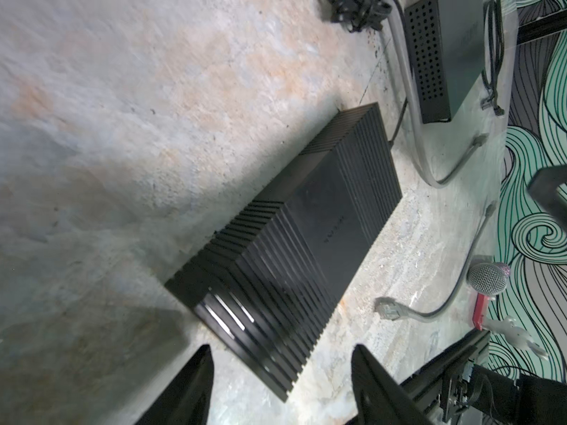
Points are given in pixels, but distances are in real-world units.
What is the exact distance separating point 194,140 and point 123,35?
0.037 meters

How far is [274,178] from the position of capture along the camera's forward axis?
123mm

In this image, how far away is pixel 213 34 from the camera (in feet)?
0.335

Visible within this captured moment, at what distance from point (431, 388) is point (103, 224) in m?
0.419

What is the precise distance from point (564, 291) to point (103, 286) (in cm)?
86.0

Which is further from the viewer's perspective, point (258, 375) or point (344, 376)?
point (344, 376)

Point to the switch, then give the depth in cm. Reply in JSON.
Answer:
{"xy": [318, 221], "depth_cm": 11.2}

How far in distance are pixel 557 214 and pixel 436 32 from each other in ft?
0.529

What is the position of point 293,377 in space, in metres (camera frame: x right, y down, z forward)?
(0.004, 0.069, 0.105)

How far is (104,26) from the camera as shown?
7.8 cm

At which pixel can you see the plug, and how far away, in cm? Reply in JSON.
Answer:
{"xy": [389, 309], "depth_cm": 20.3}

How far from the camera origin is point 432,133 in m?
0.274

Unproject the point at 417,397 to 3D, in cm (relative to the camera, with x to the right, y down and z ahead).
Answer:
(16.6, 21.5, 29.1)

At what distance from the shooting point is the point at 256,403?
4.97 inches

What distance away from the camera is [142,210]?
87 millimetres

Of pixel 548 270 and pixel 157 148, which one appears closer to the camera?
pixel 157 148

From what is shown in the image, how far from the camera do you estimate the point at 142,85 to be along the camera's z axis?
86mm

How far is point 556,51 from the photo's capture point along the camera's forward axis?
2.023 ft

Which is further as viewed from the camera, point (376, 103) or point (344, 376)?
point (344, 376)
